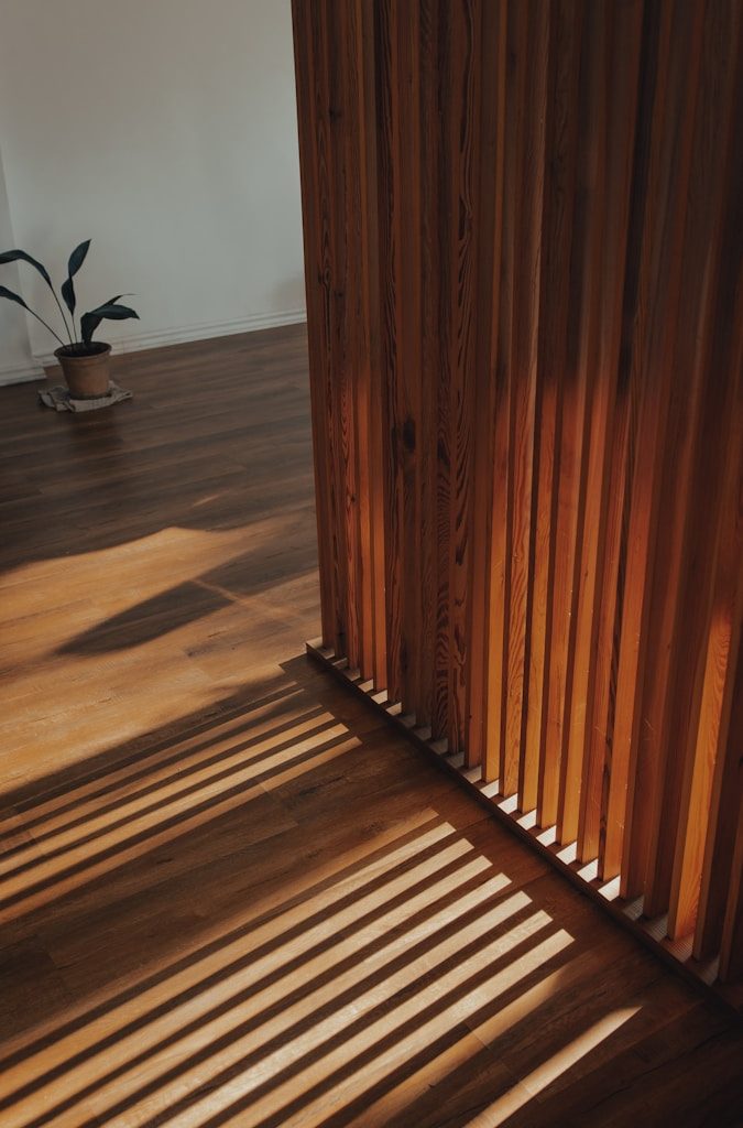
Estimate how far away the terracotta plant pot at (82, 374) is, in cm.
500.8
